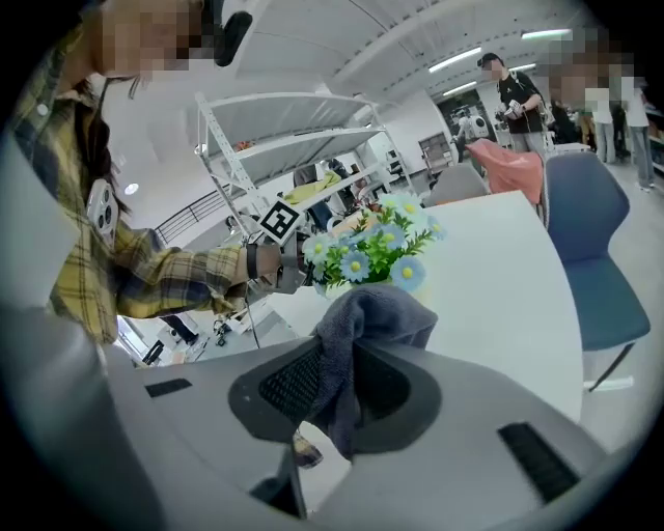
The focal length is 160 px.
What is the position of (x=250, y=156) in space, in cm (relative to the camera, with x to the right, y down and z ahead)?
(-45.7, -57.9, 70.0)

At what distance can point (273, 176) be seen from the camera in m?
1.317

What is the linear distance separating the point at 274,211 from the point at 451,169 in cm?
120.8

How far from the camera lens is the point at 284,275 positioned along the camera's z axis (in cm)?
26.8

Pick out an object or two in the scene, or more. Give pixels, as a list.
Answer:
- dark blue-grey cloth [374,311]

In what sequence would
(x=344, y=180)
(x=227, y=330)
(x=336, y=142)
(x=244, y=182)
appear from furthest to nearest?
1. (x=227, y=330)
2. (x=336, y=142)
3. (x=344, y=180)
4. (x=244, y=182)

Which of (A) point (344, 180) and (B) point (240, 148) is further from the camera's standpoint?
(A) point (344, 180)

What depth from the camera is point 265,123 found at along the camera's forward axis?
103.3 centimetres

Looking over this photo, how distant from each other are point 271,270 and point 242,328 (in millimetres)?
1743

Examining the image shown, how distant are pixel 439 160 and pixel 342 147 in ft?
13.704

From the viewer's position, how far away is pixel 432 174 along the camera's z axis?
13.604 ft

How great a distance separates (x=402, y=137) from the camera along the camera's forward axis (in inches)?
158.39

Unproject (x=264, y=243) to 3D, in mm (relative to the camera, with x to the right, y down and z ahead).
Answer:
(-125, -33, 265)

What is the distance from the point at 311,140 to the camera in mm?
1007

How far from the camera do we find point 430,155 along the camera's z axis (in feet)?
12.629

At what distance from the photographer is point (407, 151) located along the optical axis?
13.844 feet

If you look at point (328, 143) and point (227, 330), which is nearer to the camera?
point (328, 143)

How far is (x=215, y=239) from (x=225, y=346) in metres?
5.541
